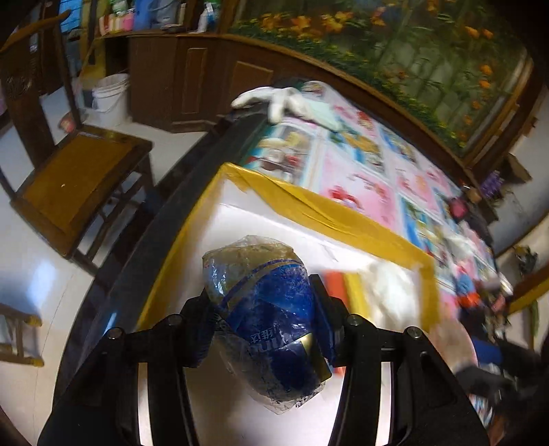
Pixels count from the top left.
Compare the depth of the spot at pixel [225, 400] and the spot at pixel [190, 134]. Which is farther?
Answer:
the spot at pixel [190, 134]
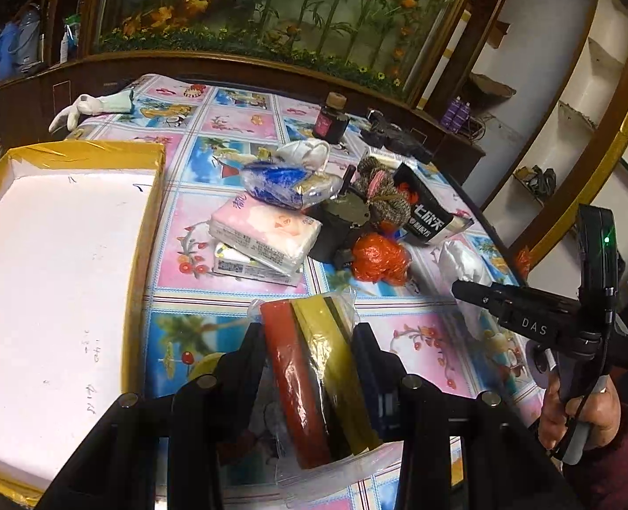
Compare the depth of the spot at pixel [434, 239] and the spot at pixel [159, 176]. Which is farther?
Answer:
the spot at pixel [434, 239]
